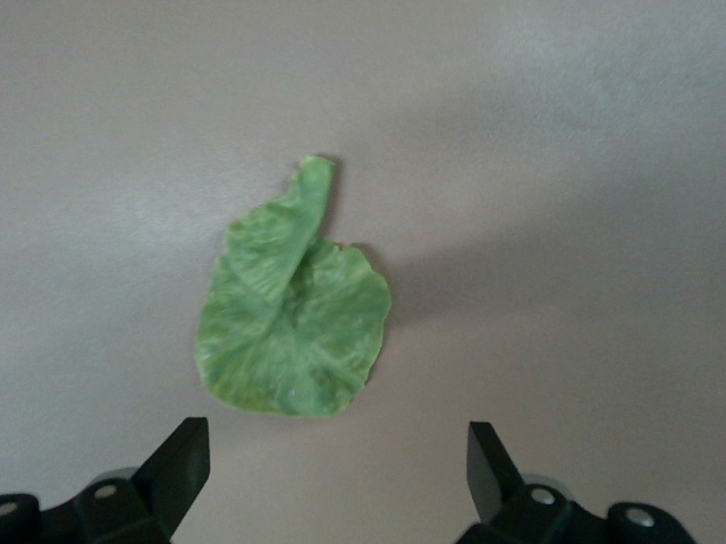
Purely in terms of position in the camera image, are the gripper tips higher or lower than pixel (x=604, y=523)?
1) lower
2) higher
2
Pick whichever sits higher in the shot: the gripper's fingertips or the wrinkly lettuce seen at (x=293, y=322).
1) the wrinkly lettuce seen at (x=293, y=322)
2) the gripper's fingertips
1
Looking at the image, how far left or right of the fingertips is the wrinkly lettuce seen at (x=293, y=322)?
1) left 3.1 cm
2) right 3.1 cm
1
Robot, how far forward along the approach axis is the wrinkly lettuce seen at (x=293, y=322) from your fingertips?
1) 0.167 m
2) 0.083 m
2
